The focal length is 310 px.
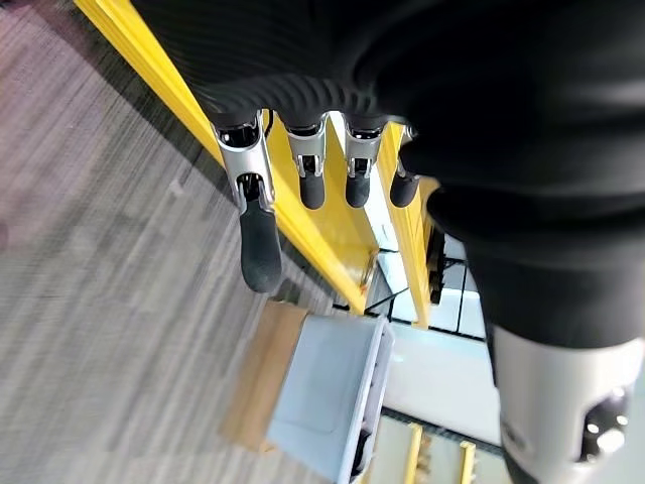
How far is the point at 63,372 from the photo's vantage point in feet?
1.70

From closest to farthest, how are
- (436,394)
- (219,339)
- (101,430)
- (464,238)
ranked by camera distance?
1. (464,238)
2. (101,430)
3. (219,339)
4. (436,394)

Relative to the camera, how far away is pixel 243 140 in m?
0.10

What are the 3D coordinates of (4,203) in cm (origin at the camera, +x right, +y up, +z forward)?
(-43.9, 7.7, 42.3)

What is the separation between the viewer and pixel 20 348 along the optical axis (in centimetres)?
46.3

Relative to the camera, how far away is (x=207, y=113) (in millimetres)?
94

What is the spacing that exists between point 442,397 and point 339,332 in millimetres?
1363

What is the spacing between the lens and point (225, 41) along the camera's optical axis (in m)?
0.07

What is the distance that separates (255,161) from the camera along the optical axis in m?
0.11

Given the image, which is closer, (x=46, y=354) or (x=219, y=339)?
(x=46, y=354)

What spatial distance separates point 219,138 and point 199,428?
0.91 metres

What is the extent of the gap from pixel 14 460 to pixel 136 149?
529 mm

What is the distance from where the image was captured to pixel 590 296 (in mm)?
50

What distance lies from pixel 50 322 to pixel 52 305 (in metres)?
0.03

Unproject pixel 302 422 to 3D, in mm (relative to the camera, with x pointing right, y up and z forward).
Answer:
(-70, -424, 824)

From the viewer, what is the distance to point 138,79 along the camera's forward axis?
54.4 centimetres

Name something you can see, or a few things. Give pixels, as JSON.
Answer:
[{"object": "box", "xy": [329, 394]}]

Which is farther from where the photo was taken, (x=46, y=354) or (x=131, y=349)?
(x=131, y=349)
